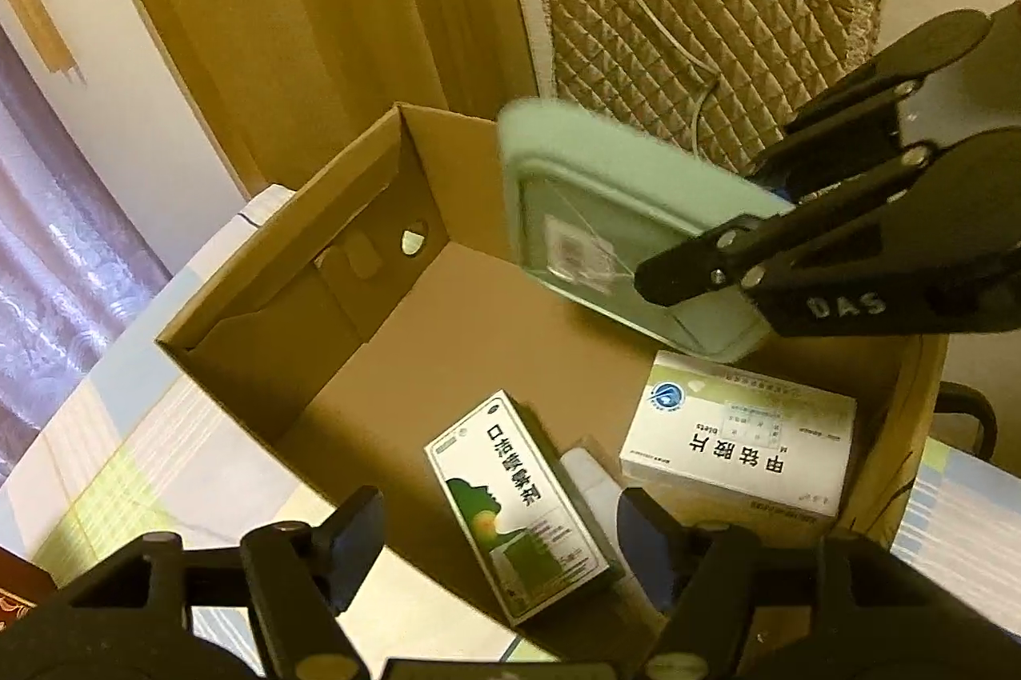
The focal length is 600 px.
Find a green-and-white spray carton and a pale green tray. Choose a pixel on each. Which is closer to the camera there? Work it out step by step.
Green-and-white spray carton: pixel (514, 506), depth: about 28.8 cm
Pale green tray: pixel (594, 219), depth: about 20.7 cm
Depths: 20.7 < 28.8
Closer to the camera: pale green tray
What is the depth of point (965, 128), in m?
0.11
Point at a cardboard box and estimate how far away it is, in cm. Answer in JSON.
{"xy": [259, 332], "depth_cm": 33.8}
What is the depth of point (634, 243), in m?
0.21
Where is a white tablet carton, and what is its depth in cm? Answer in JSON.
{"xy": [738, 444], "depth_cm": 29.5}
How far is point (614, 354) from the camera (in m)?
0.38
